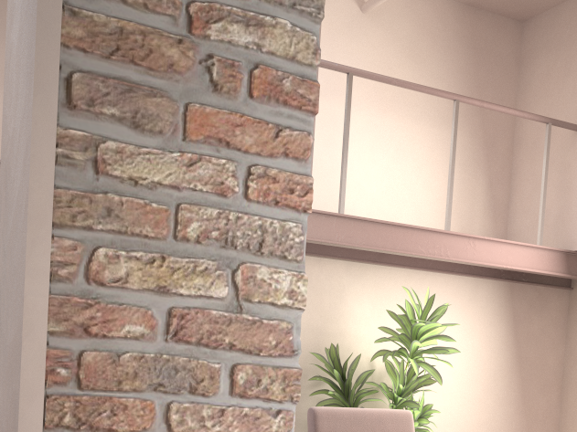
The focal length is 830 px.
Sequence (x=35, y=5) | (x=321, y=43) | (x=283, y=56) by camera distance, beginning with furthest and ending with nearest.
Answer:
(x=321, y=43) → (x=283, y=56) → (x=35, y=5)

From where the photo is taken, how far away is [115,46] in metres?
1.31

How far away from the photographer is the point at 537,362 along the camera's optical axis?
7.17m

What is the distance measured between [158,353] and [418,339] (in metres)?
4.84

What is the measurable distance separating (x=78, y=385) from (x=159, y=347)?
0.14m

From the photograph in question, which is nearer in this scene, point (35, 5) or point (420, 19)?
point (35, 5)

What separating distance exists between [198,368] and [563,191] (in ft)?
19.5

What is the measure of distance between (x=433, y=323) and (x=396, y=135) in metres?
1.78

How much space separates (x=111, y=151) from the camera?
129 centimetres

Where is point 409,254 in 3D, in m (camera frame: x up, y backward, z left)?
(-0.27, -5.84, -0.84)

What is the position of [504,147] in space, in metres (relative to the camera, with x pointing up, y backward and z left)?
(0.57, -7.37, -1.86)

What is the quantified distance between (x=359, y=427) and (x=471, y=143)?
2.96m

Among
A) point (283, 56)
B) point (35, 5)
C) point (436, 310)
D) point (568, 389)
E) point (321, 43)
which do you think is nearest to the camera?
point (35, 5)

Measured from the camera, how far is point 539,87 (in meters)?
7.25

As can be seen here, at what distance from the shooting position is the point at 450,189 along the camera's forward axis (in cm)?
609

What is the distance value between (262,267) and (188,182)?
0.58 ft

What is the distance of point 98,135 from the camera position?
1.28m

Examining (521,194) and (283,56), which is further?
(521,194)

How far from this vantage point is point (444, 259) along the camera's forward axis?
19.7 feet

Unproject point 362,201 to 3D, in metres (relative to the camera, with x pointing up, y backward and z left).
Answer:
(0.10, -6.70, -0.59)

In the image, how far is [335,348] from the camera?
5.89 metres

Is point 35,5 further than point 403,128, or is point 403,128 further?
point 403,128

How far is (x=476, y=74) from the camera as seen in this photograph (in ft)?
24.0
